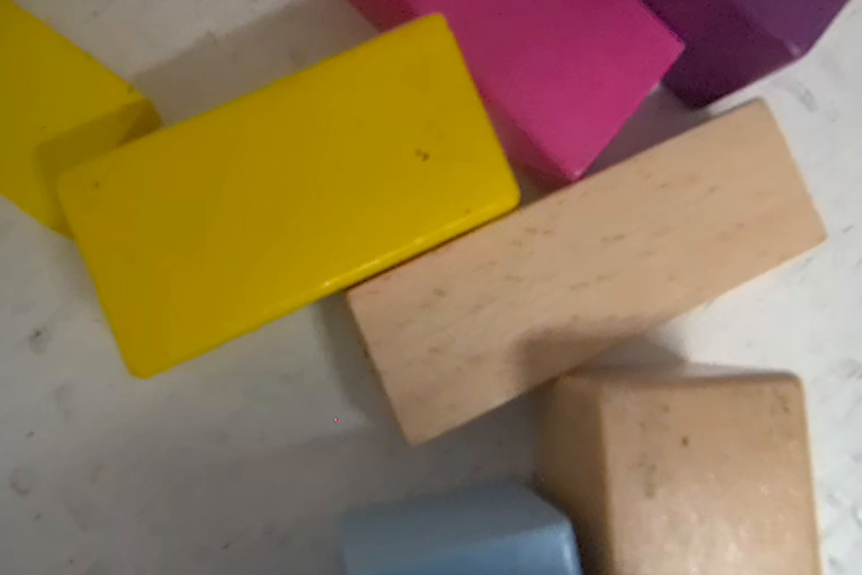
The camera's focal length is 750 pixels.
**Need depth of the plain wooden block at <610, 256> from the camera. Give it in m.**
About 0.116 m from the camera.

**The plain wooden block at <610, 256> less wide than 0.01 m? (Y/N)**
N

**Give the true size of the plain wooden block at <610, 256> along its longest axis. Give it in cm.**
7.4 cm.

